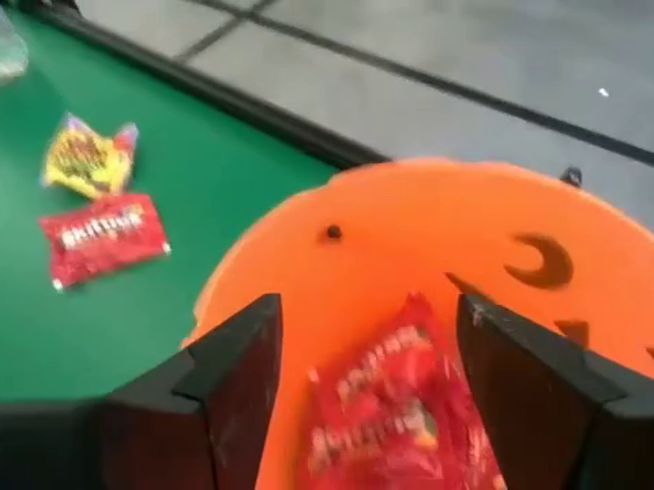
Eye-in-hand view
Question: Does forward motion of 5in put the gripper's fingertips on the near side of the point level with the red packet at (x=104, y=237)? (Y/N)
Answer: Y

Question: Which way in the frame, right or left, does the red packet at (x=104, y=237) need to be nudged to align with the gripper?
Answer: right

Question: to avoid bumping into the yellow candy packet at (x=89, y=158), should the gripper go left or right?
Answer: right

Question: On the screen, to get to the red packet at (x=104, y=237), which vertical direction does the yellow candy packet at (x=89, y=158) need to take?
Answer: down

